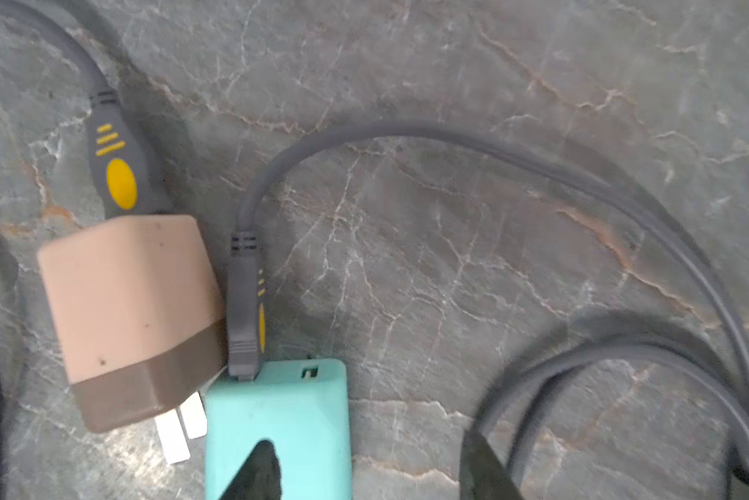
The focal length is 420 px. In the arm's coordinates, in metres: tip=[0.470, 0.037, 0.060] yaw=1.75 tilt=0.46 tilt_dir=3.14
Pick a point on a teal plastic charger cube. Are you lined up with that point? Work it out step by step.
Teal plastic charger cube: pixel (290, 407)
Spot straight below the gripper: (355, 416)
Error right in the picture ≈ -0.018 m
Error up in the picture ≈ 0.004 m
Picture right, in the arm's axes = (cos(yaw), sin(yaw)) = (cos(1.75), sin(1.75)) = (-0.178, 0.984)
Picture up, in the arm's axes = (-sin(yaw), cos(yaw)) = (-0.984, -0.178)
Move = error right × picture right + error up × picture up = -0.018 × (-0.178, 0.984) + 0.004 × (-0.984, -0.178) = (-0.001, -0.018) m
Goal = tip + move = (0.470, 0.037) + (-0.001, -0.018) = (0.469, 0.019) m
Distance to move = √((-0.001)² + (-0.018)²) = 0.018 m
Lined up (within 0.02 m)? 0.018 < 0.02, so yes
